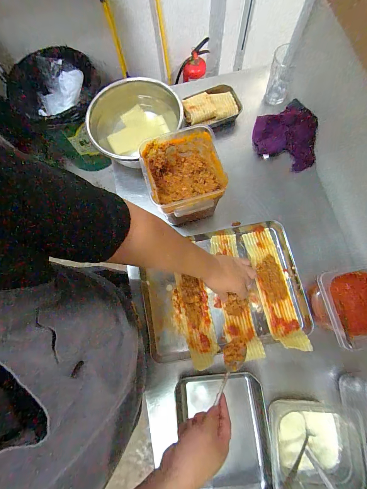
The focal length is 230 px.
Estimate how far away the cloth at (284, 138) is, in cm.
69.0
